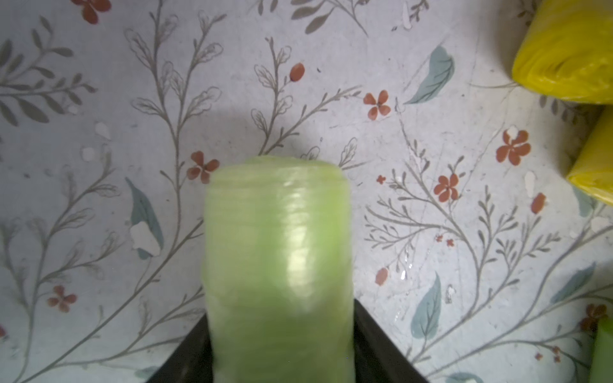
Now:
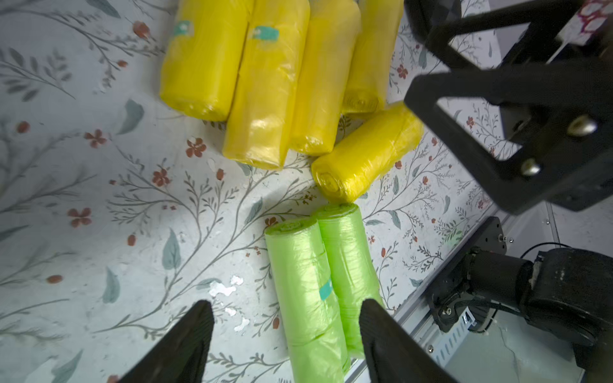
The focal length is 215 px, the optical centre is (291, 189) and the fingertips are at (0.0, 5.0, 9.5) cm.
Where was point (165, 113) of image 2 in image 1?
[484, 77]
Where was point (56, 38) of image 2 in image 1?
out of view
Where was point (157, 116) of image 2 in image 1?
[470, 81]
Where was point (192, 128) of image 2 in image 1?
[518, 112]
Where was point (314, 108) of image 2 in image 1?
out of view
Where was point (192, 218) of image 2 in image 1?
[473, 269]
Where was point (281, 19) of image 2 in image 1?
out of view
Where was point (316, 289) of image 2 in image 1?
out of view
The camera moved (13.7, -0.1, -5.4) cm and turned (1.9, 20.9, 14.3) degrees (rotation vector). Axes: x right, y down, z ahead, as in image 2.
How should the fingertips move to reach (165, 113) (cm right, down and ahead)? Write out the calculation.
Match in image 1: (484, 77)
Lens distortion: small
Corrected for the turn = (484, 77) rotated by (-1.9, -20.9, -14.3) degrees = (348, 79)
Shift in x = 348 - 165 = 183 px
Pixels from centre = 348 - 291 = 57 px
Depth = (focal length × move right - pixels from centre × move ahead) / shift = (215 × 13.7 - 57 × (-5.4)) / 183 = (2945.5 - (-307.8)) / 183 = 3253.3 / 183 = 17.8 cm
Right of the camera ≈ -10.5 cm
Down from the camera ≈ -5.9 cm
From the fingertips = (right, down, depth) - fingertips = (-10.5, -5.9, 17.8) - (0.0, 5.0, 9.5) = (-10.5, -10.9, 8.3) cm
Between the fingers? no
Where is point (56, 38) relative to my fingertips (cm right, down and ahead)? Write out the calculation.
Match in image 1: out of view, so can't triangulate
Depth by eye ≈ 15.0 cm
Right of the camera ≈ -16.5 cm
Down from the camera ≈ -10.0 cm
From the fingertips = (right, down, depth) - fingertips = (-16.5, -10.0, 15.0) - (0.0, 5.0, 9.5) = (-16.5, -15.0, 5.5) cm
Between the fingers? no
